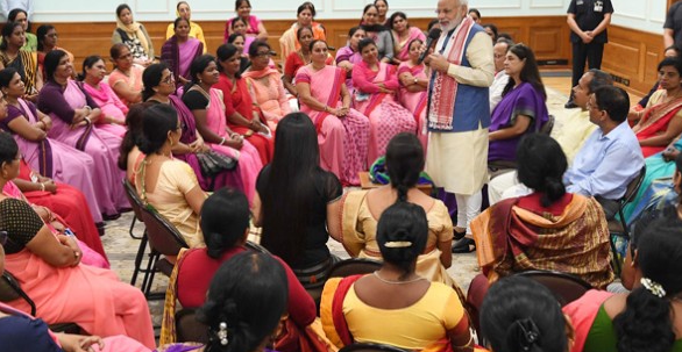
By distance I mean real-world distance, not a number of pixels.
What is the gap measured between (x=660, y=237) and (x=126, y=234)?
4.00m

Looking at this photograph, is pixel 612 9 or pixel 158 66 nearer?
pixel 158 66

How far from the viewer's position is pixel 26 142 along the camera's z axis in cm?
541

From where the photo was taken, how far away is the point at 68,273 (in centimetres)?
334

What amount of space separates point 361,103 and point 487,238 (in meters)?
4.02

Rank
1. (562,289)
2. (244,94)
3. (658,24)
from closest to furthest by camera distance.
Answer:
(562,289) < (244,94) < (658,24)

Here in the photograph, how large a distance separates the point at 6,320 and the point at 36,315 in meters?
1.09

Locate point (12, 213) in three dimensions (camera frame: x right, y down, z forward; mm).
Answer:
(-1152, 131, 3143)

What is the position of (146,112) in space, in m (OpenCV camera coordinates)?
(-0.86, -0.28, 3.98)

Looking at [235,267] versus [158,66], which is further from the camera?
[158,66]

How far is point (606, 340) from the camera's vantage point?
2359 millimetres

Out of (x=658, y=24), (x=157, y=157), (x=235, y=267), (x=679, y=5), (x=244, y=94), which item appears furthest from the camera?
(x=658, y=24)

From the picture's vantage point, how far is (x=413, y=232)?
2553mm

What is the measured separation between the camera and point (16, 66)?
6525mm

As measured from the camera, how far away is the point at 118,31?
29.9ft

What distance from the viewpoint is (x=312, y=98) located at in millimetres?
6980

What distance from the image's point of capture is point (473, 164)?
5.28 meters

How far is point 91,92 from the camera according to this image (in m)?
6.39

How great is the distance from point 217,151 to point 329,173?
2.24m

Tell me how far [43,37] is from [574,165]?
4554 mm

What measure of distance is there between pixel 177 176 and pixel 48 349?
1.86 m

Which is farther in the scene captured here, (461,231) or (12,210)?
(461,231)

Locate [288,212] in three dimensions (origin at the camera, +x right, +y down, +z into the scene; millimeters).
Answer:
(-207, 141, 3525)
